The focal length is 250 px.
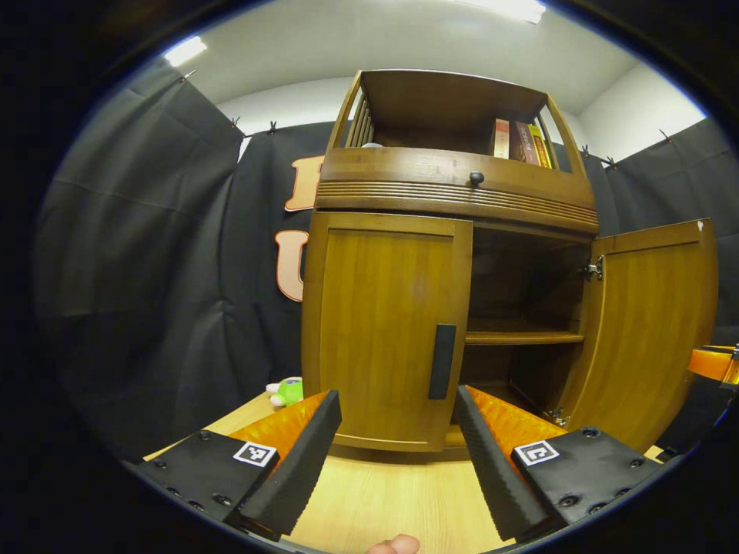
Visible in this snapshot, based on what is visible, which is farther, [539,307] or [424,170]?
[539,307]

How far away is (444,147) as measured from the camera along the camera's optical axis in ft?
2.803

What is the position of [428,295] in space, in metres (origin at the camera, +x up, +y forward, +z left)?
(-0.037, 0.413, -0.101)

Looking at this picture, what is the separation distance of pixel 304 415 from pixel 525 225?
473 mm

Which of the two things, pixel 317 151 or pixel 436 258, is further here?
pixel 317 151

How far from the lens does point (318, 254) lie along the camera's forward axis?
459mm

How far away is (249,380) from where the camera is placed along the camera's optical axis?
101.5 centimetres

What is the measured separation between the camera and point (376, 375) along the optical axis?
42.6 centimetres

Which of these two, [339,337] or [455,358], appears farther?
[339,337]

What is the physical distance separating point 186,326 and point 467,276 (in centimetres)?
105.2

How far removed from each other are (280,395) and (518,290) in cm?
90.6

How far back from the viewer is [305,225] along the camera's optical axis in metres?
1.013

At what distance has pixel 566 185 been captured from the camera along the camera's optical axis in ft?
1.192

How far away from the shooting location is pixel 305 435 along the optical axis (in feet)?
0.302

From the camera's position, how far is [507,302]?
764 mm

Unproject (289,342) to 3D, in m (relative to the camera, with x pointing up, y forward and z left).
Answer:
(-0.338, 1.052, 0.375)

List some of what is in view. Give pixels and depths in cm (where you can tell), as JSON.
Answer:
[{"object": "wooden shoe cabinet", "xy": [455, 196], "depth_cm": 40.7}, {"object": "table", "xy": [381, 500]}, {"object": "dark vertical handle", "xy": [442, 362], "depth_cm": 35.9}, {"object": "green toy", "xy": [286, 391], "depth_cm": 67.4}, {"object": "inner shelf", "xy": [520, 337], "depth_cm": 40.8}]

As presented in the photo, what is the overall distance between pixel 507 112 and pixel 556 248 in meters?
0.615
